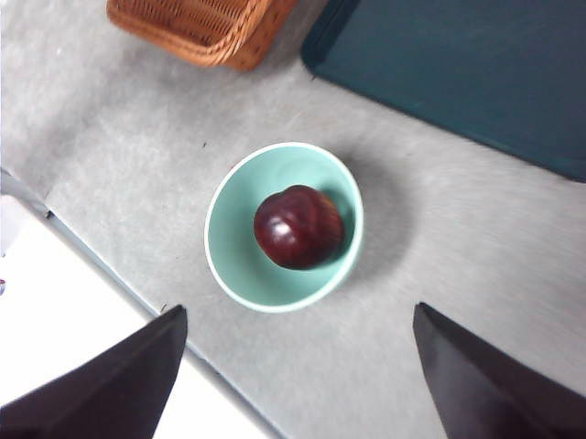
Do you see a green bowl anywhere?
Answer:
Yep
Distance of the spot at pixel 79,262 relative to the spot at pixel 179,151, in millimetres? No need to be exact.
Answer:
157 millimeters
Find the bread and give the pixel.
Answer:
Not in view
